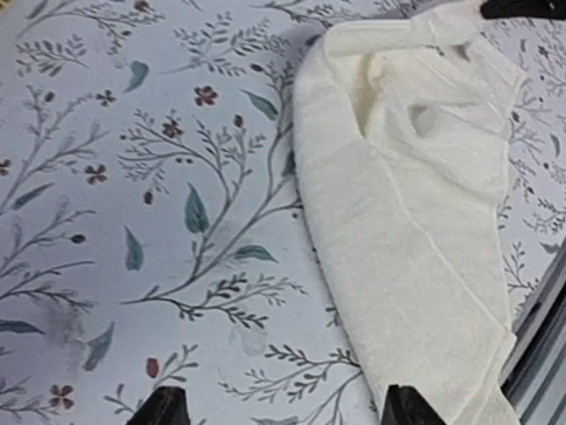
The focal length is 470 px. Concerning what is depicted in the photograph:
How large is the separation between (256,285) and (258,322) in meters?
0.022

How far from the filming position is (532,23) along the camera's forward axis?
1.611 feet

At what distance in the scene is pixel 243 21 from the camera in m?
0.343

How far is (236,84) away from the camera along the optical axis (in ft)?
1.054

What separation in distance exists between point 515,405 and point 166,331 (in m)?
0.262

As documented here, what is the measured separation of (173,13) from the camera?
0.325 metres

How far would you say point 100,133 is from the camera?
0.911ft

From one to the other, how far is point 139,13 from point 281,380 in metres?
0.274

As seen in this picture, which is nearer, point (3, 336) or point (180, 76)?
point (3, 336)

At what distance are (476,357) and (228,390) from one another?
7.06 inches

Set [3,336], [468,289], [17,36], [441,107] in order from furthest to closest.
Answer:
[441,107] → [468,289] → [17,36] → [3,336]

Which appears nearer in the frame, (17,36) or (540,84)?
(17,36)

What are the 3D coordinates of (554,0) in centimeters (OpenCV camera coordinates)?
(22.4, -16.9, 31.0)

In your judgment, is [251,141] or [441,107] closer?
[251,141]

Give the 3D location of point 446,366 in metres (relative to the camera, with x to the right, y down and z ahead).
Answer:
(0.111, 0.107, 0.296)

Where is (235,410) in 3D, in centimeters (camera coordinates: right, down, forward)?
(-2.7, 11.3, 25.0)

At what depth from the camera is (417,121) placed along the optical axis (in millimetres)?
351

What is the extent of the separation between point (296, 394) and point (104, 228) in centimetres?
14.9

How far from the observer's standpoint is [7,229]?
9.45 inches

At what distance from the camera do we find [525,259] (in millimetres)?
356

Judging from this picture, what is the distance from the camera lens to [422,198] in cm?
33.6

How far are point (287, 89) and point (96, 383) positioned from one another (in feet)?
0.771

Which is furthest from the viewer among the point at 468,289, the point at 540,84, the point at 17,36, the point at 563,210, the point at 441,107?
the point at 540,84
